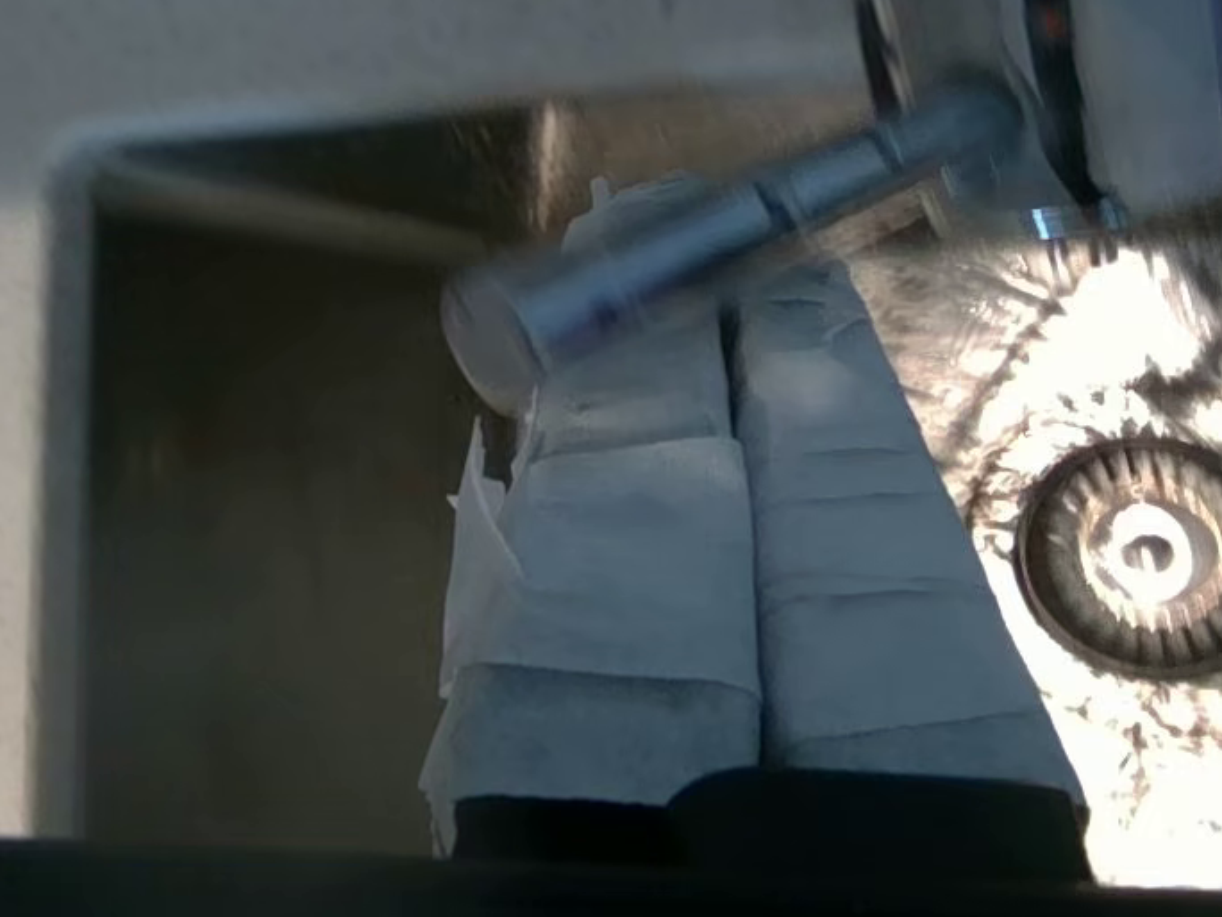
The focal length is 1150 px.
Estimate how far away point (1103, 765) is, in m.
0.386
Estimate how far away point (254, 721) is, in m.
0.354
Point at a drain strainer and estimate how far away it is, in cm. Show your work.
Location: (1156, 560)
Edge pixels: (1155, 438), (1155, 676)
Size in the image = 676 - 438 = 238 px
Physical size: about 7.9 cm
Distance = focal length * physical size / size in the image = 1150 * 7.9 / 238 = 38.2 cm
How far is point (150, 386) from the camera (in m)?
0.316
